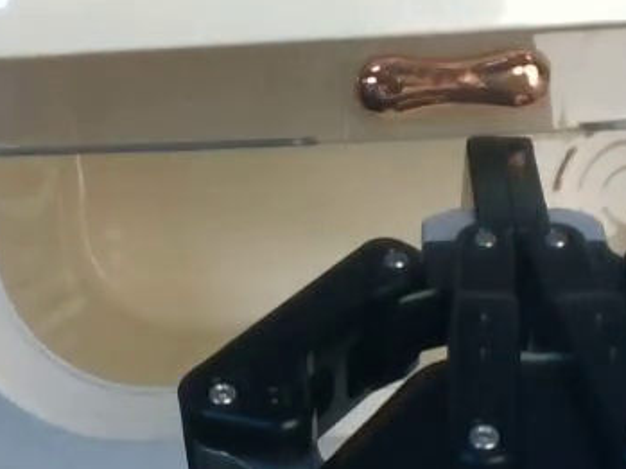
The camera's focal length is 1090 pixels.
length of the copper handle at x=452, y=81 = 4.5 cm.
the copper handle at x=452, y=81 real width = 1.0 cm.
